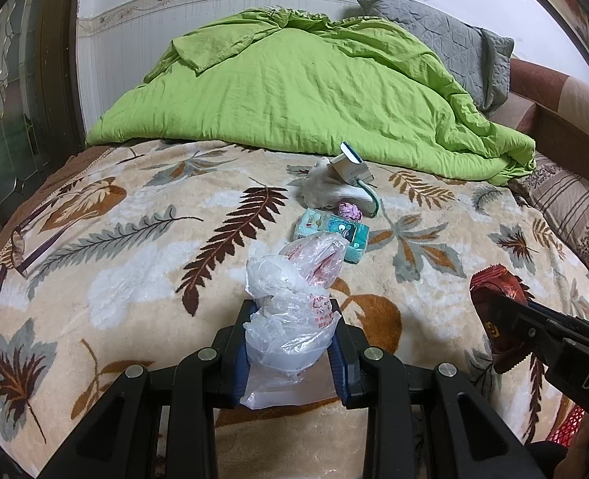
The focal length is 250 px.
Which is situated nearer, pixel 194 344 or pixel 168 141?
pixel 194 344

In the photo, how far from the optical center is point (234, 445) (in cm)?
10.9

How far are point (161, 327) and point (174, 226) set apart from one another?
13.2 cm

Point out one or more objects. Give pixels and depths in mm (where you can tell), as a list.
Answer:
- grey pillow (445, 42)
- crumpled clear plastic bag (292, 297)
- green quilt (292, 87): 492 mm

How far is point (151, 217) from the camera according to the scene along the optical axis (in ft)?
0.898

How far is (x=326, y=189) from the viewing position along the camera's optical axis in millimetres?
302

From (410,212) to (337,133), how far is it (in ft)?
0.812

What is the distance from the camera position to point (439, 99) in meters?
0.559

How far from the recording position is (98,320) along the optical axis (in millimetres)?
156

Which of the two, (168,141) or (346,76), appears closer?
(168,141)

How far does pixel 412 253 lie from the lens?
0.275m

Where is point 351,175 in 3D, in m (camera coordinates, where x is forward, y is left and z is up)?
(0.296, -0.071, 0.080)

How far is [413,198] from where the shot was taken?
39.2 centimetres

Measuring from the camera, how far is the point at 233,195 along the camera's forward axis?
0.329m

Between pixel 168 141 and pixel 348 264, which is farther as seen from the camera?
pixel 168 141

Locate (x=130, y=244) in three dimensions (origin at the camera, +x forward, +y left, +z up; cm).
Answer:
(23.8, 18.6, -0.5)

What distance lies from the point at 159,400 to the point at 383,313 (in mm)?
187

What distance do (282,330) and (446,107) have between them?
778 millimetres
